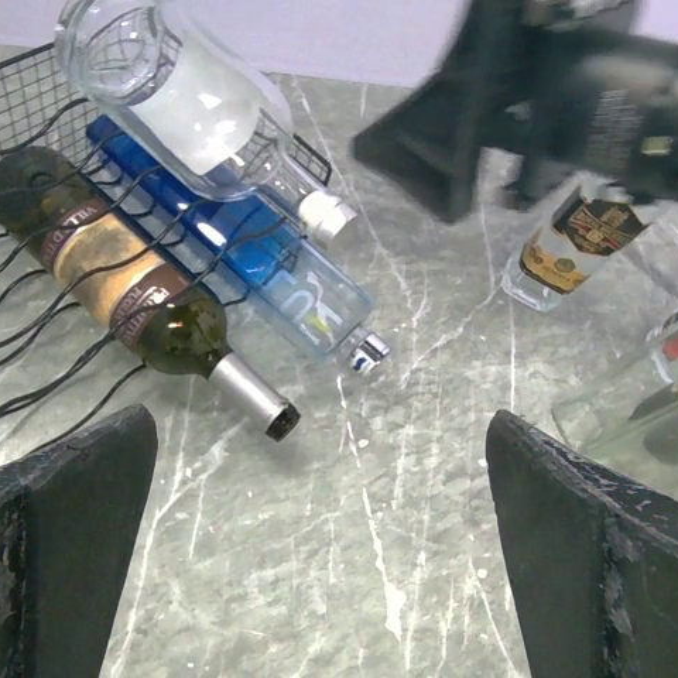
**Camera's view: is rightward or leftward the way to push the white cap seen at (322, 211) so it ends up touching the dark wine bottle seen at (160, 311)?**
Leftward.

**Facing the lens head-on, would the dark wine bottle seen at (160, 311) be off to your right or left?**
Right.

